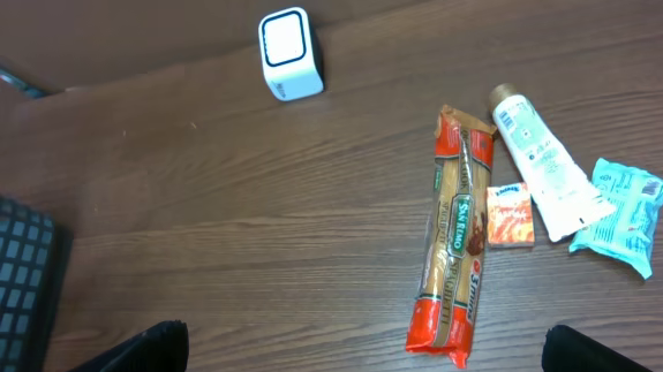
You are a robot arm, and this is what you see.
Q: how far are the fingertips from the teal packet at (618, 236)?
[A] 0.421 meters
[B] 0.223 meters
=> [A] 0.421 meters
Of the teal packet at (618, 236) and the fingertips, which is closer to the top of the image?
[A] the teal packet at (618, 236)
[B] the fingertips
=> [A] the teal packet at (618, 236)
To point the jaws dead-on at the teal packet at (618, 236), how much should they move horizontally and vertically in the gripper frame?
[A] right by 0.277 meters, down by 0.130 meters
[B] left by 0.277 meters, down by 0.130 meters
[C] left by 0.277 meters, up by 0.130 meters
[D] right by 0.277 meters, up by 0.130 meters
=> [A] right by 0.277 meters, down by 0.130 meters
